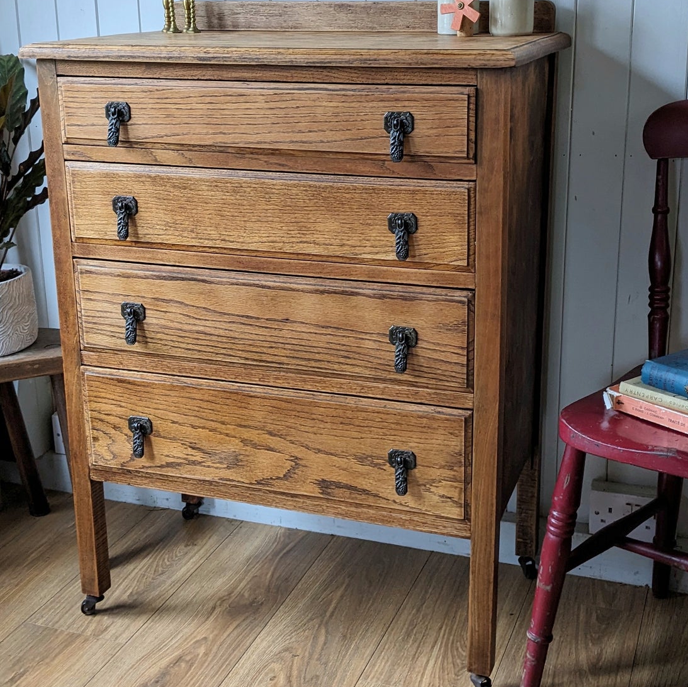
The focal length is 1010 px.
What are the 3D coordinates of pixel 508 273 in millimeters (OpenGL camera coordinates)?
(259, 110, -1609)

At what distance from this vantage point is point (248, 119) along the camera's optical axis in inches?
63.5

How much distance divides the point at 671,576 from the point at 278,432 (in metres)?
0.87

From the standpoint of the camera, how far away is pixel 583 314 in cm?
201

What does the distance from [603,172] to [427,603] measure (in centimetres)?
91

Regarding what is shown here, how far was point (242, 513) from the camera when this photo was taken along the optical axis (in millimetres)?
2372

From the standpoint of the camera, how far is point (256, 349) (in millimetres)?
1734

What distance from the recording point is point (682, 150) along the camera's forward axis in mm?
1759

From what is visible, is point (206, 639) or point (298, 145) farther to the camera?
point (206, 639)

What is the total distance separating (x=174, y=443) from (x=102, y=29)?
3.15 ft

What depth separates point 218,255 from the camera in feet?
5.59

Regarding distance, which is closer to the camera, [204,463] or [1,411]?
[204,463]

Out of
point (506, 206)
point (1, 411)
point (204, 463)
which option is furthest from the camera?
point (1, 411)

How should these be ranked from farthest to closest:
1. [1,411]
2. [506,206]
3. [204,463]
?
[1,411] > [204,463] > [506,206]

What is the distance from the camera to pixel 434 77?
1.50 meters

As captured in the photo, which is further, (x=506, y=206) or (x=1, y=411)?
(x=1, y=411)

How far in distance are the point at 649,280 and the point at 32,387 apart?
1482 millimetres

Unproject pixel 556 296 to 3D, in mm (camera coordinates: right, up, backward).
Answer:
(420, 93, -2016)

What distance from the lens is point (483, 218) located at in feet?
5.03

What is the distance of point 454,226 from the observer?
1.55 m

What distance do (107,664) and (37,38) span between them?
1.37 m

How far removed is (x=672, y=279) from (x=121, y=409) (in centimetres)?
107

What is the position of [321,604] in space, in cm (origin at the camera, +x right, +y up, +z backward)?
(-5, -52, -203)
